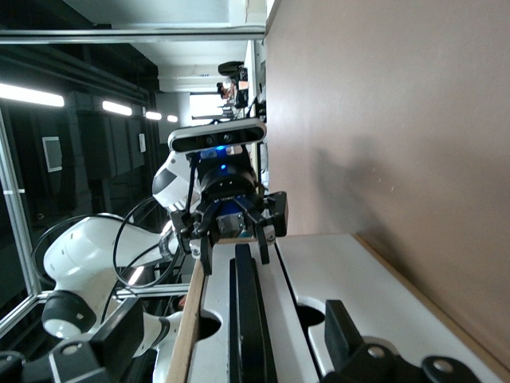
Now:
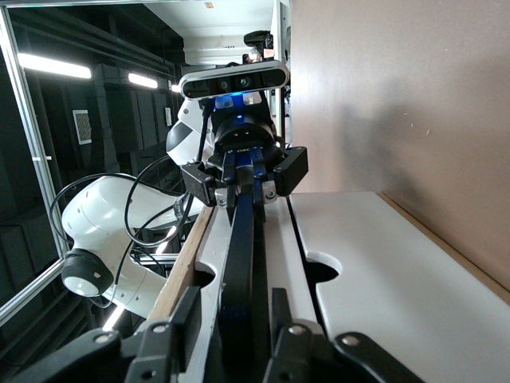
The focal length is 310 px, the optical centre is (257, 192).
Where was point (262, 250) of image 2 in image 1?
[260, 301]
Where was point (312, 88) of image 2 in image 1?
[289, 127]
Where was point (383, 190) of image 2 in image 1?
[358, 231]
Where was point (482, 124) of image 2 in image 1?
[435, 189]
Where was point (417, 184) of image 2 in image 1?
[387, 231]
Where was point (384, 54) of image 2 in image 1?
[354, 114]
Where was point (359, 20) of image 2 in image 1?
[331, 79]
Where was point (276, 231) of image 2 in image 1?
[269, 278]
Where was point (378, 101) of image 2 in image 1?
[350, 153]
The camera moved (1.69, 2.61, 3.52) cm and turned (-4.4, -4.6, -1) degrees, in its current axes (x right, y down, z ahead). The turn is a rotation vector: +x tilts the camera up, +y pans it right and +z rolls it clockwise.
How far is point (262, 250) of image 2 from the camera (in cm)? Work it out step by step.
In image 1: (260, 301)
Lens distortion: small
With the camera's turn undone = (260, 301) rotated by (4.4, 4.6, 1) degrees = (283, 275)
Shift in y = 275 - 250 = 25 px
Pixels from centre = 275 - 192 = 83 px
Depth = (focal length × move down - pixels from centre × move ahead) / shift = (310 × 2.61 - 83 × 3.52) / 25 = (809.1 - 292.16) / 25 = 516.94 / 25 = 20.7 cm
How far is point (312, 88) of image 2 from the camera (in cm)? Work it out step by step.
In image 1: (289, 127)
Lens distortion: small
With the camera's turn undone = (289, 127) rotated by (4.4, 4.6, 1) degrees = (317, 102)
Shift in y = 102 - 88 = 14 px
Pixels from centre = 102 - 192 = -90 px
Depth = (focal length × move down - pixels from centre × move ahead) / shift = (310 × 2.61 - (-90) × 3.52) / 14 = (809.1 - (-316.8)) / 14 = 1125.9 / 14 = 80.4 cm
